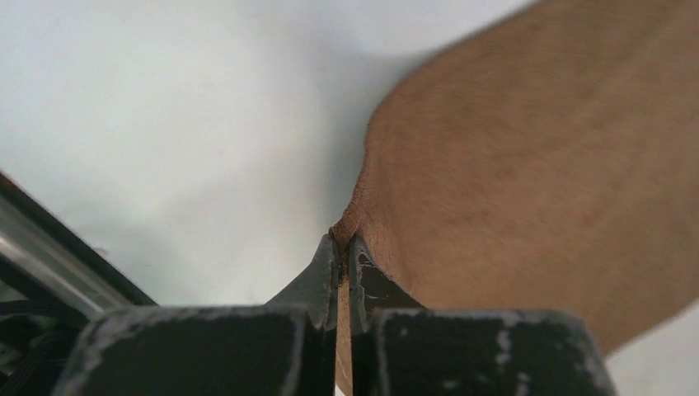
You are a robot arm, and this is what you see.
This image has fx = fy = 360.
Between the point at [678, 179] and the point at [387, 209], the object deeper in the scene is the point at [678, 179].
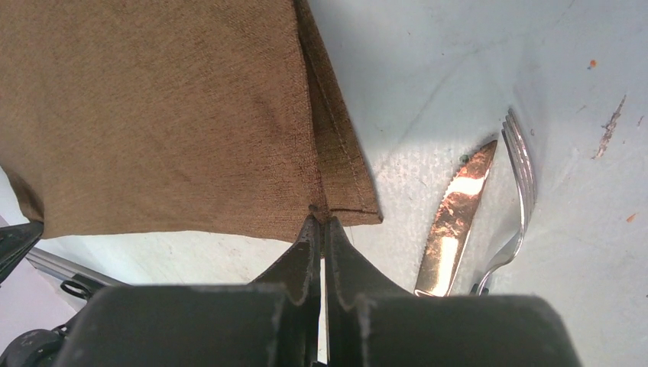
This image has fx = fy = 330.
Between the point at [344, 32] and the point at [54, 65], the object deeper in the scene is the point at [54, 65].
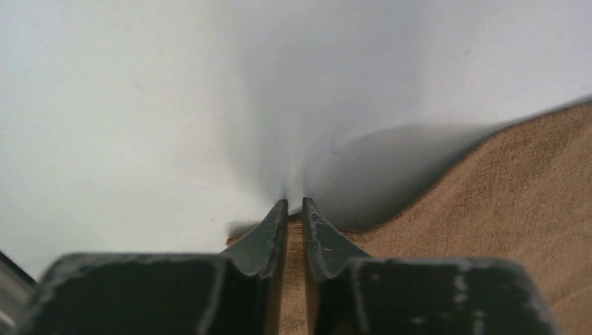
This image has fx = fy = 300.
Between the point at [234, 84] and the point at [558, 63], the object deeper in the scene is the point at [558, 63].
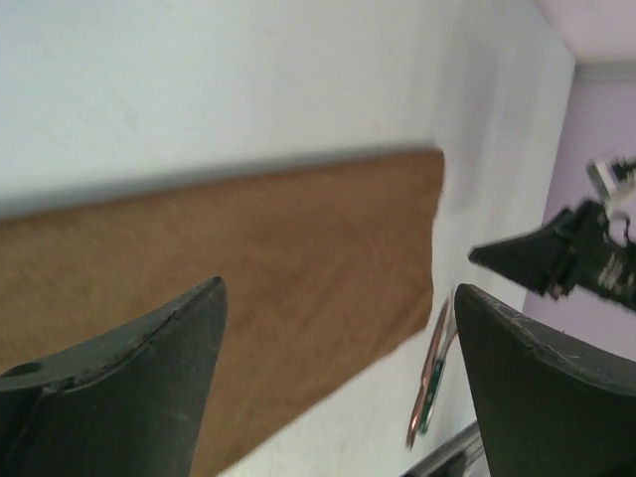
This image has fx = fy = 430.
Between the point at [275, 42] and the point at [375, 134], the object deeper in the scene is the point at [375, 134].
